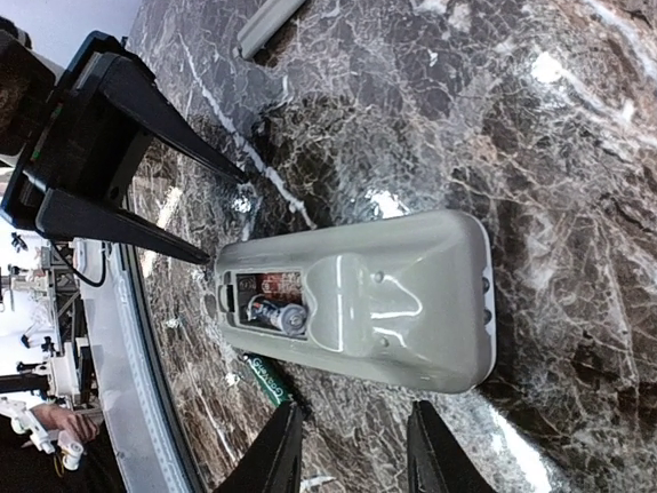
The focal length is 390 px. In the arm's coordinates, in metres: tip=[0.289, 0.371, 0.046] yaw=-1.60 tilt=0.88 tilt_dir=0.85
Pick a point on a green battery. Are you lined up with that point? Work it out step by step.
Green battery: pixel (267, 375)
Where the gripper would land if it went straight down: (422, 387)
Offset right in the image ≈ -0.083 m
Offset up in the image ≈ -0.014 m, after correcting for the viewing angle (in raw pixels, the point is above the landing spot)
Image right, in the arm's axes = (cos(yaw), sin(yaw)) = (cos(-1.60), sin(-1.60)) = (-0.029, -1.000)
Image up, in the arm's axes = (-sin(yaw), cos(yaw)) = (1.000, -0.029)
Move = offset right × image right + offset up × image up = -0.083 × (-0.029, -1.000) + (-0.014) × (1.000, -0.029) = (-0.012, 0.083) m
New position = tip + move = (0.289, 0.371) + (-0.012, 0.083) = (0.277, 0.454) m
Length of the move = √((-0.012)² + 0.083²) = 0.084 m
Lined up (within 0.02 m)? 0.084 ≥ 0.02, so no
